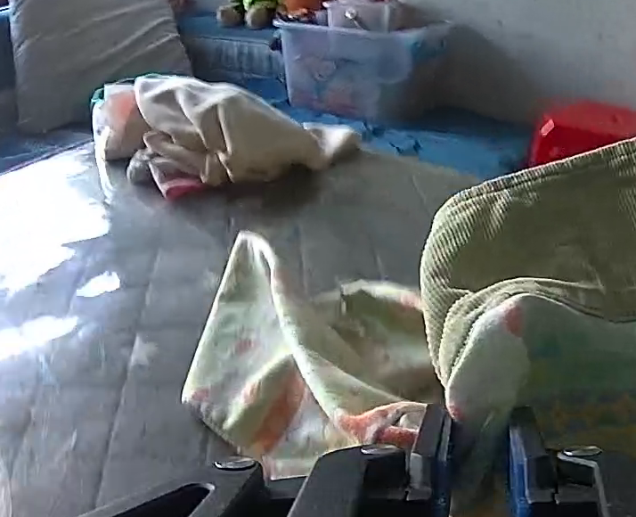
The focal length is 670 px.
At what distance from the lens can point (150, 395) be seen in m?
0.345

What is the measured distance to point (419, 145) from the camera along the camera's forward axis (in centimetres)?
152.9

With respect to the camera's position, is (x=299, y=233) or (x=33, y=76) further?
(x=33, y=76)

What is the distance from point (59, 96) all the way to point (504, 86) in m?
1.289

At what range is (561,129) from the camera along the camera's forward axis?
1.322 m

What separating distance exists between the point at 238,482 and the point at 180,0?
247.9 cm

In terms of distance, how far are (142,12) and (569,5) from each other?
52.12 inches

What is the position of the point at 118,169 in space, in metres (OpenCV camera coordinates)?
(-0.203, -0.086, 0.643)

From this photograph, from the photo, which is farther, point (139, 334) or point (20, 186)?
point (20, 186)

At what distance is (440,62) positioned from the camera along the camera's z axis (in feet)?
5.687

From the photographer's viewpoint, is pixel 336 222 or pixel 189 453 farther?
pixel 336 222

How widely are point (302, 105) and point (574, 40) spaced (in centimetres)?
75.4

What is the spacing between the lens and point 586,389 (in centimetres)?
15.5

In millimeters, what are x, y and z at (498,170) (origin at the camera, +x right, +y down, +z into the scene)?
(388, -192, 1398)

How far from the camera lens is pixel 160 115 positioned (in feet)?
2.000

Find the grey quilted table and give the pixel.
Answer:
(118, 276)

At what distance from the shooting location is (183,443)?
314mm

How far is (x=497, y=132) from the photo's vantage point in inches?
63.99

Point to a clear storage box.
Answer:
(360,71)
